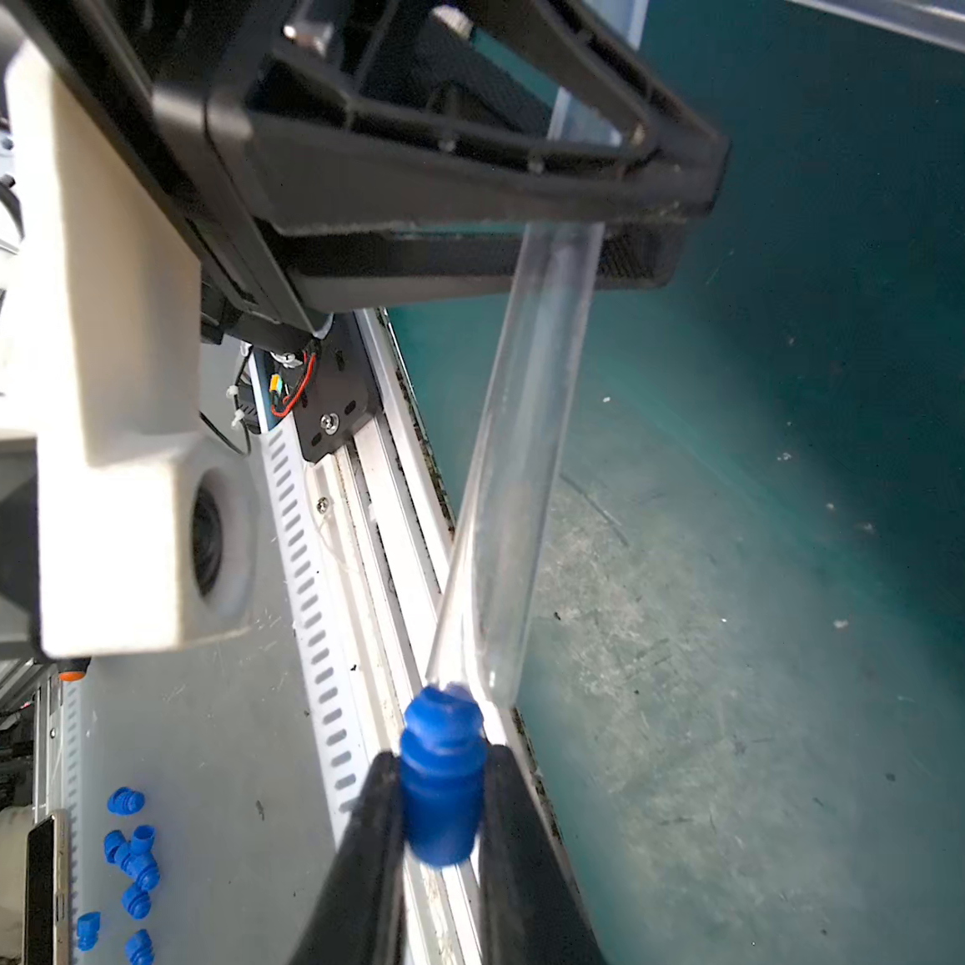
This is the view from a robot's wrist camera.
measured fingertip distance to the blue stopper @ (442, 741) (millimetres):
18
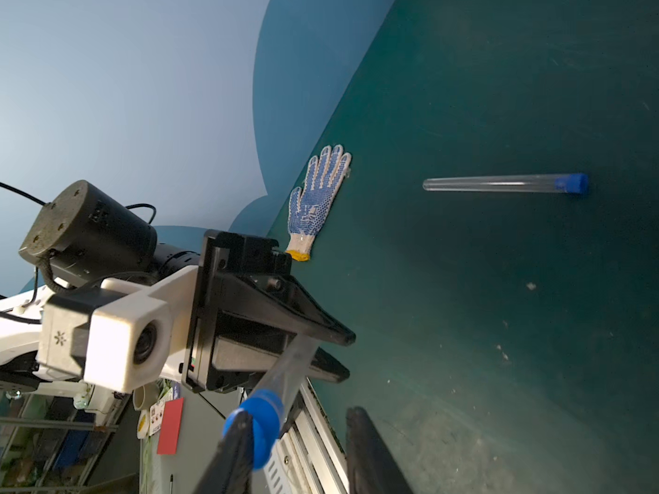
measured fingertip distance to the blue stopper @ (574, 182) (millimetres):
329
